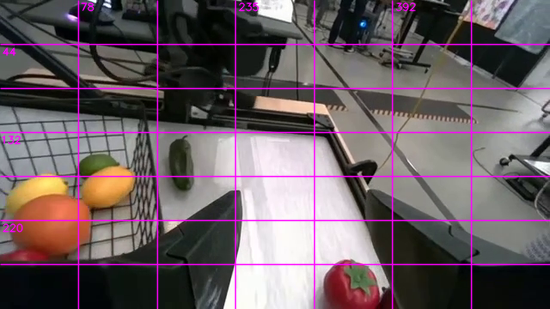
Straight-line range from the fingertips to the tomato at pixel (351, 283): 0.277 m.
